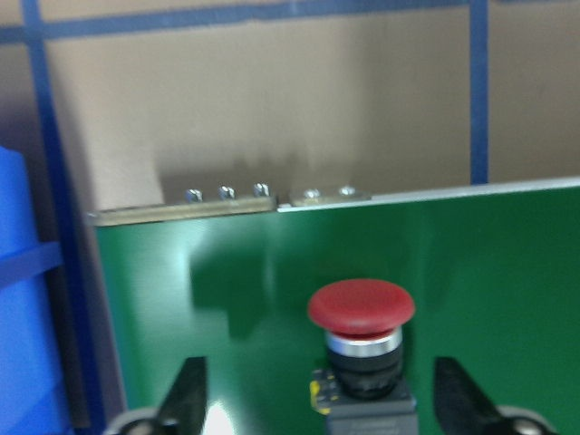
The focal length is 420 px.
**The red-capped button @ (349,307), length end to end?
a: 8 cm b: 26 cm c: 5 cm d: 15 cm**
c

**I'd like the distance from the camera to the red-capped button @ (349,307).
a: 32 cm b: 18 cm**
b

